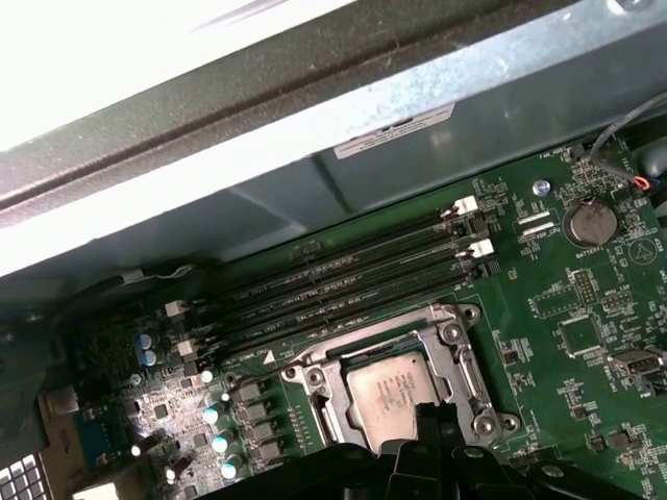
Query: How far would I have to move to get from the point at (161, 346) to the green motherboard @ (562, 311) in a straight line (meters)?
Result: roughly 0.200 meters
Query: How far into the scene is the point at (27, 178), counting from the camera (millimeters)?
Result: roughly 63 millimeters
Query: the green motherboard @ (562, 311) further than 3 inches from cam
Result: yep
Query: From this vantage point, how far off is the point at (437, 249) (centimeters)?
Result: roughly 19.7 centimeters
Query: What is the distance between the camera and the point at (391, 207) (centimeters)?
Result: roughly 20.1 centimeters
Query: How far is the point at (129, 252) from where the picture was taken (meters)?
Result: roughly 0.151 meters
